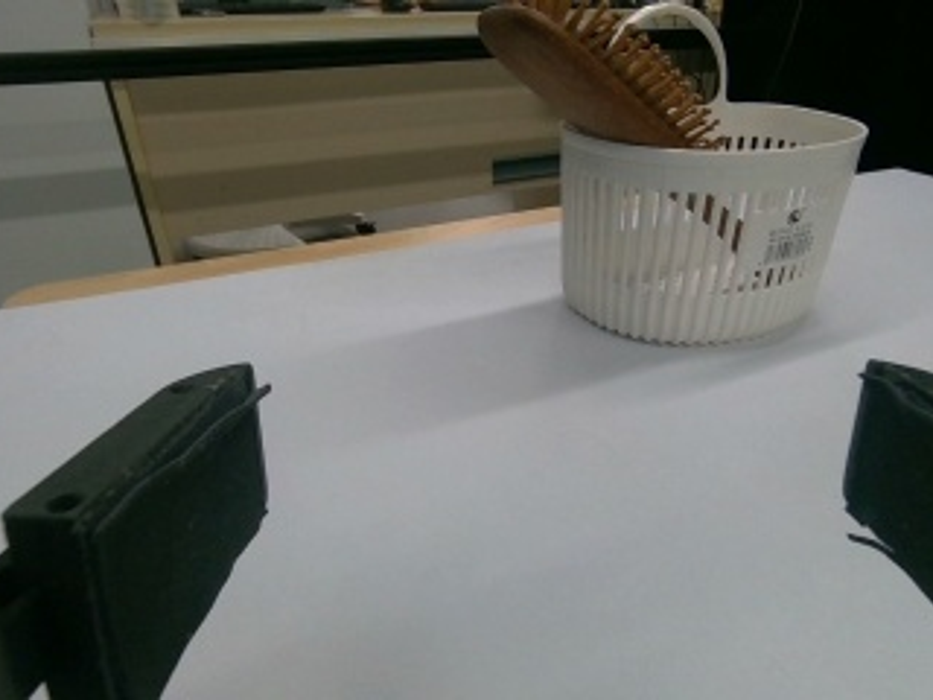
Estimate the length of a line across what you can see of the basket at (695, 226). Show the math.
Real size ~ 14.2 cm
Opposite edges: (562, 140), (831, 229)
Apparent size = sqrt((831 - 562)**2 + (229 - 140)**2) = 283 px
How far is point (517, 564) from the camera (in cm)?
20.6
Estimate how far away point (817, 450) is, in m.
0.256
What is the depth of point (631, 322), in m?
0.330
